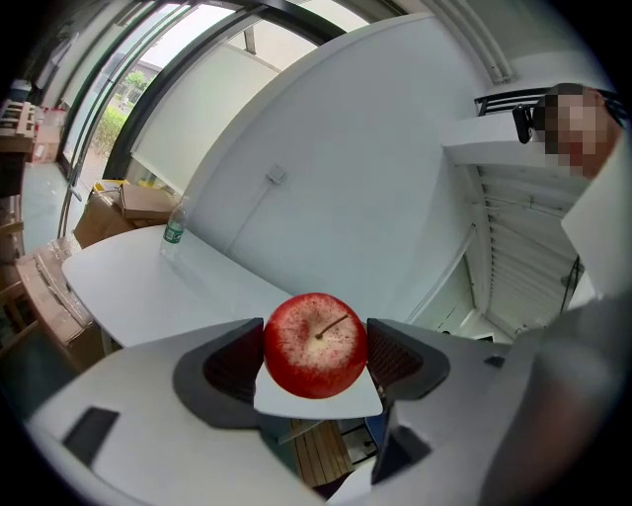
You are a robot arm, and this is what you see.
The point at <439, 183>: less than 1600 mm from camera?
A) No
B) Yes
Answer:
B)
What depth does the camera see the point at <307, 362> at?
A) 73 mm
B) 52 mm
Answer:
A)
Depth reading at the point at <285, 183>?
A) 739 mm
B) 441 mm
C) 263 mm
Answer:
A)
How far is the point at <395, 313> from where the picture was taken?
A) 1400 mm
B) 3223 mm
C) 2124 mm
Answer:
A)
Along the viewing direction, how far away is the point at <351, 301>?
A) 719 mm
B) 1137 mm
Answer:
B)
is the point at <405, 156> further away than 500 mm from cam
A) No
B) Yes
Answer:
B)
